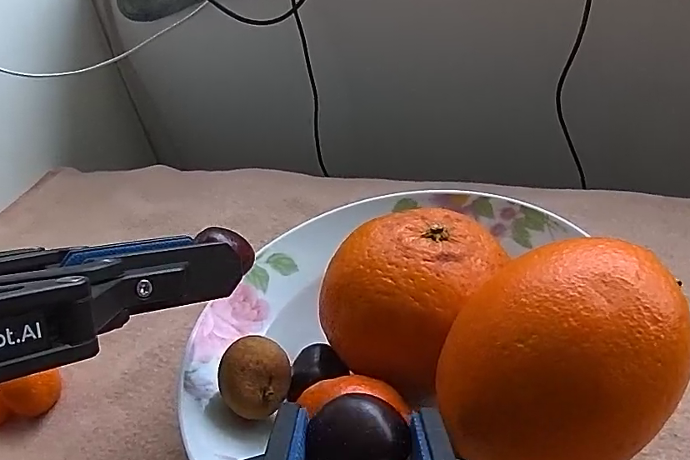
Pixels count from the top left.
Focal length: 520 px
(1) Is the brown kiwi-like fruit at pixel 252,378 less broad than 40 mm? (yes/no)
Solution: Yes.
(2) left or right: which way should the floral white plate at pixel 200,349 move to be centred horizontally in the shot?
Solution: right
